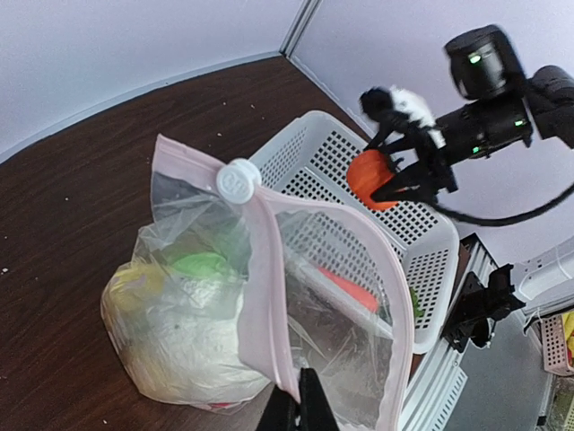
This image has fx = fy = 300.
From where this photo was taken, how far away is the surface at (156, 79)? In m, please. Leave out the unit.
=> 0.515
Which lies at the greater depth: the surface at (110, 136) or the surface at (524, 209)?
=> surface at (524, 209)
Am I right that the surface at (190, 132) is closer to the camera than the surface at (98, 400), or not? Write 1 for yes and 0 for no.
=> 0
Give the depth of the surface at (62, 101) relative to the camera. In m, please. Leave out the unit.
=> 0.374
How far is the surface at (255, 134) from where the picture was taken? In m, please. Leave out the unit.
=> 0.544
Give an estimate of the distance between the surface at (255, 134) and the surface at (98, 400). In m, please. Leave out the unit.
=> 0.495
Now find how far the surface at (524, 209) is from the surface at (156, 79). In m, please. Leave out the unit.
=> 0.851
